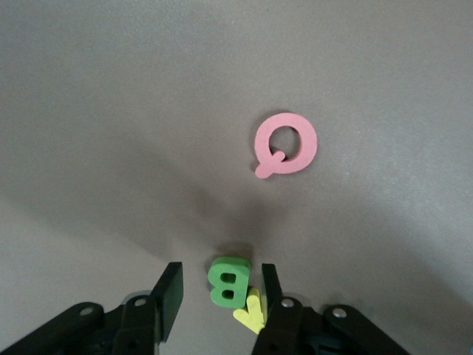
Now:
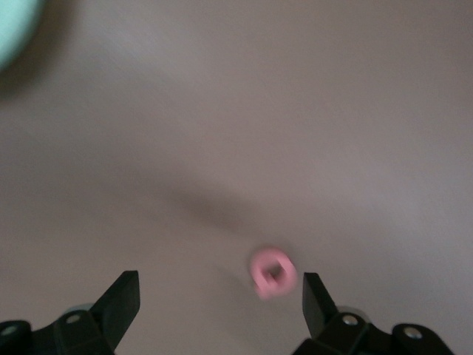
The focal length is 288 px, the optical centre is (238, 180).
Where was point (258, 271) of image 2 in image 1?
[263, 141]
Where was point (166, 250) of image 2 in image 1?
[131, 94]
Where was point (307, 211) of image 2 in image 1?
[353, 58]
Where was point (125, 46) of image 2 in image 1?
out of view
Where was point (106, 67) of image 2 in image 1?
out of view
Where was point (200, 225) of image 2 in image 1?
[186, 61]
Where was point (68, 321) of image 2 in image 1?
on the gripper
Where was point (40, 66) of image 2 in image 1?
out of view
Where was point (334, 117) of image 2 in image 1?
out of view
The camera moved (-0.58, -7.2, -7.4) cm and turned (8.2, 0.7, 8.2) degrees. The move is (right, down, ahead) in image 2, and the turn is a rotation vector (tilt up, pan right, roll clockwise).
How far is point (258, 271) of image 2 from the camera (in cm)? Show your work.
Same point in image 1: (263, 141)
Lens distortion: small
Corrected for the turn = (263, 141) rotated by (-8.2, -0.7, -8.2) degrees = (256, 179)
Parallax in y = 179 - 271 = -92 px
Pixels from centre = 179 - 180 = -1 px
Depth = (focal length × move down - pixels from centre × move ahead) / parallax = (288 × (-7.2) - (-1) × (-7.4)) / (-92) = (-2073.6 - 7.4) / (-92) = -2081 / (-92) = 22.6 cm
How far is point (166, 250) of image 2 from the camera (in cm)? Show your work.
Same point in image 1: (131, 94)
Lens distortion: small
Corrected for the turn = (131, 94) rotated by (-8.2, -0.7, -8.2) degrees = (122, 153)
Parallax in y = 153 - 250 = -97 px
Pixels from centre = 153 - 180 = -27 px
Depth = (focal length × move down - pixels from centre × move ahead) / parallax = (288 × (-7.2) - (-27) × (-7.4)) / (-97) = (-2073.6 - 199.8) / (-97) = -2273.4 / (-97) = 23.4 cm
